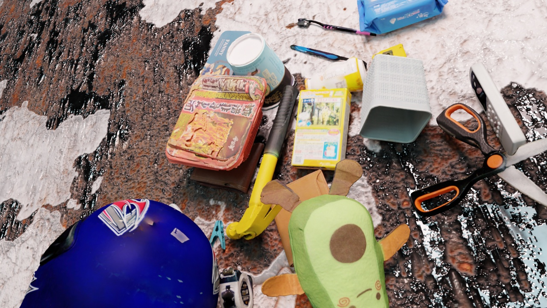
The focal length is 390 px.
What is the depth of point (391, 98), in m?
0.578
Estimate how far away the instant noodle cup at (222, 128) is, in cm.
72.1
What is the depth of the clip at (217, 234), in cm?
69.3
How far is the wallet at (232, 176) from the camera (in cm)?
74.7
